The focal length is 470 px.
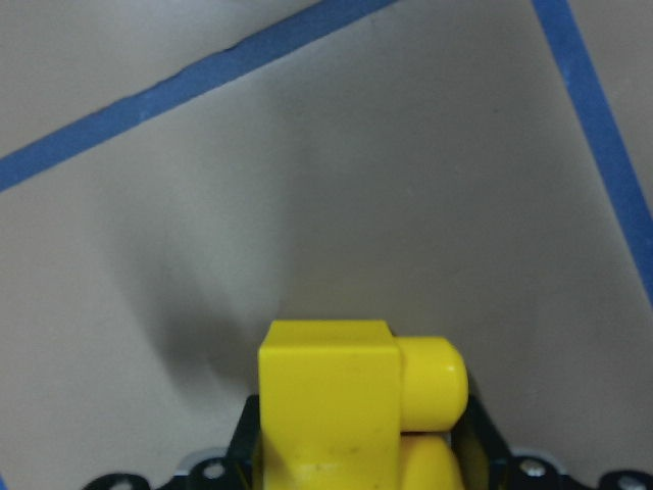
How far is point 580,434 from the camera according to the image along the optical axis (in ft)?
0.525

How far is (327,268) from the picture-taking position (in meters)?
0.158

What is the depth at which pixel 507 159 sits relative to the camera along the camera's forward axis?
0.153 metres

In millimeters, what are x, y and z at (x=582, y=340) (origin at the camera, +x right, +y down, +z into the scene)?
(84, 31, 157)

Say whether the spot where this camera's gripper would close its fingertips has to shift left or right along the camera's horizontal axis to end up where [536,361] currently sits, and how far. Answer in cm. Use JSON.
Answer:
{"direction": "right", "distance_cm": 5.7}

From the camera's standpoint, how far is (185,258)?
0.160 meters

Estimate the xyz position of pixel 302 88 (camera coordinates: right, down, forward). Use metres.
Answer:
(-0.009, -0.051, 0.153)

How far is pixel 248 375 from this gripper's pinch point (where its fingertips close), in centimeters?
4.2

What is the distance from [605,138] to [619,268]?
0.140 feet

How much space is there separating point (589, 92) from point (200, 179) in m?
0.128

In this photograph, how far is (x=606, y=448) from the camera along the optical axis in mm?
160

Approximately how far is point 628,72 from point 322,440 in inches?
5.70

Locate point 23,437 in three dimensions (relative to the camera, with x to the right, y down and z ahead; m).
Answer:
(-0.109, 0.068, 0.168)

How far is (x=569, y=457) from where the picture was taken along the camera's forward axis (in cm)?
16.1

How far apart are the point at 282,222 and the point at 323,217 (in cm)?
1.4

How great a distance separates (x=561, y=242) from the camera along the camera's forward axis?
15.4 cm

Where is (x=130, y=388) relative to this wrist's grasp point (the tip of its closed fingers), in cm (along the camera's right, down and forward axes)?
(-8.2, -0.8, 0.5)

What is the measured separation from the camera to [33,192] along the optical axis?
160 mm

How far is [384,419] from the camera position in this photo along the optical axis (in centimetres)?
12.5

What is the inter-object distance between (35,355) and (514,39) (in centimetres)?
19.2

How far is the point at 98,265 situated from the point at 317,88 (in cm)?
9.5
